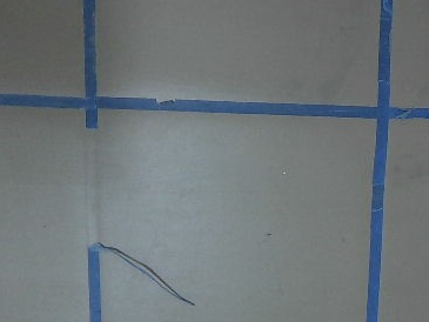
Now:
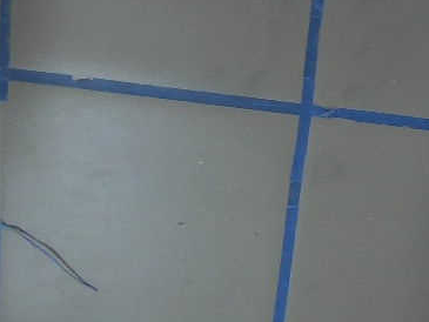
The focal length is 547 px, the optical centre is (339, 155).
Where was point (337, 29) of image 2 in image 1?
[409, 30]
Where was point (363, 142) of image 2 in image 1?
out of view
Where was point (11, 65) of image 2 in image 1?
[98, 93]
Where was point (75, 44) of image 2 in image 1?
[157, 68]
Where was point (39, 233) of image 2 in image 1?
[135, 253]
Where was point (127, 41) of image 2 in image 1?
[206, 61]
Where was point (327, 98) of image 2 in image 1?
[403, 99]
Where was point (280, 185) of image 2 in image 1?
[362, 189]
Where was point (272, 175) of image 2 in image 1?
[354, 180]
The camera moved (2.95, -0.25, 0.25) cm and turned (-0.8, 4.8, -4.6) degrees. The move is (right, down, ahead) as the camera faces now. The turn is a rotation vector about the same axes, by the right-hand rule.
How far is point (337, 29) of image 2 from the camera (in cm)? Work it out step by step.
In image 1: (409, 30)
Lens distortion: small
Without the rotation = (409, 30) rotated by (0.8, -4.8, 4.6) degrees = (373, 27)
Parallax in x = 373 − 337 = 36 px
Pixels from centre = 373 − 339 = 34 px
Depth = (focal length × move right − pixels from centre × move ahead) / parallax = (547 × 2.95 − 34 × 0.25) / 36 = (1613.65 − 8.5) / 36 = 1605.15 / 36 = 44.6 cm
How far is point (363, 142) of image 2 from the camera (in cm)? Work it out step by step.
In image 1: out of view, so can't triangulate
Depth ≈ 46.9 cm
